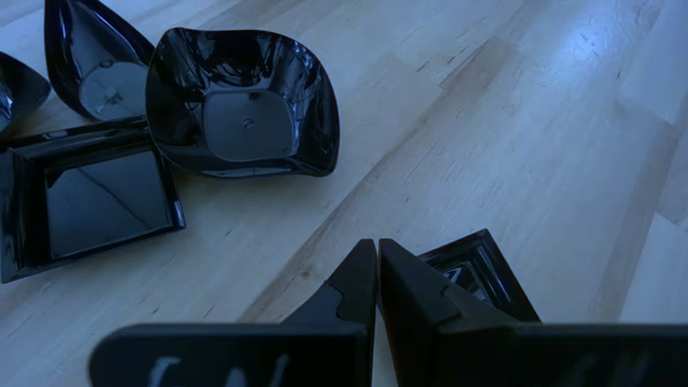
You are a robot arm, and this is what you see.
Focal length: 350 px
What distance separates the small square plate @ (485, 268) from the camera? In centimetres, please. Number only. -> 16
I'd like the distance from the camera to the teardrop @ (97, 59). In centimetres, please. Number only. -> 18
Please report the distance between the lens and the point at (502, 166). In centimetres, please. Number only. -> 20
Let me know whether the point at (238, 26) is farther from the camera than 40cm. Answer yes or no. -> No
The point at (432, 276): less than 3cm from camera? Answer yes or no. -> No
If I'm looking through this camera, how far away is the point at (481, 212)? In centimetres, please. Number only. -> 18
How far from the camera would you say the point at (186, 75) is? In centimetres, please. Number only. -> 17
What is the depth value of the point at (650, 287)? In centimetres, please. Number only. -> 18
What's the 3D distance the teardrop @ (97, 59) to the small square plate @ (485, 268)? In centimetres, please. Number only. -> 22
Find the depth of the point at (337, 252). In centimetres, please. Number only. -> 16
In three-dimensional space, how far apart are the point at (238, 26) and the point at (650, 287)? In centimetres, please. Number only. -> 27
